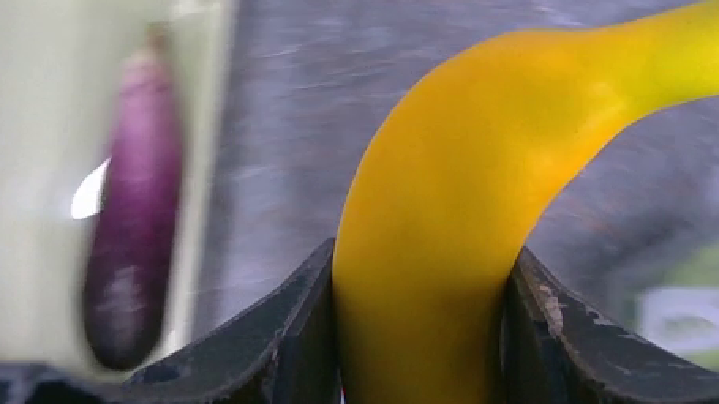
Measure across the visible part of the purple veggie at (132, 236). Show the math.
Physical size ~ 17.1 cm
Edge pixels: (114, 368), (163, 27)
Apparent size = sqrt((163 - 114)**2 + (368 - 27)**2) = 345 px
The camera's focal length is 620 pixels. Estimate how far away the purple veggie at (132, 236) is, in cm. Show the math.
Distance = focal length * physical size / apparent size = 620 * 17.1 / 345 = 30.7 cm
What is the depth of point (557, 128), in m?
0.096
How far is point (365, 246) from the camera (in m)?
0.108
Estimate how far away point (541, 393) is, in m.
0.080
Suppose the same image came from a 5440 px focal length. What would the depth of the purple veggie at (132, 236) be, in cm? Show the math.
Distance = focal length * physical size / apparent size = 5440 * 17.1 / 345 = 269.6 cm
